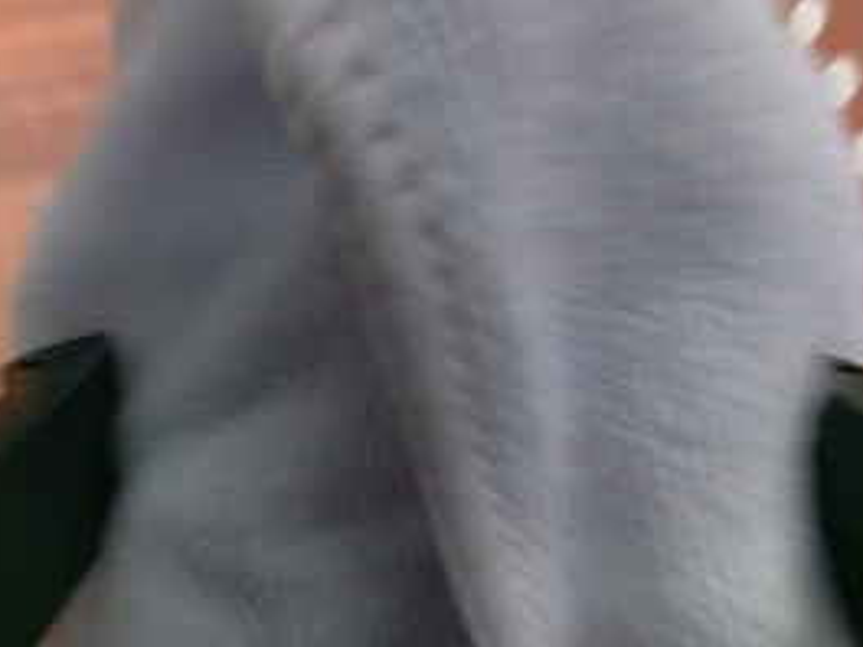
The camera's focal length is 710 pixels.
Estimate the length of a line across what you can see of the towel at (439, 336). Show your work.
Physical span ≈ 11.6 cm
Endpoints: (21, 336), (861, 336)
Span in pixels = 861 - 21 = 840 px
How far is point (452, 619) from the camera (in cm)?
8.5
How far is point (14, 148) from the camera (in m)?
0.189
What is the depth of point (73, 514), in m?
0.083
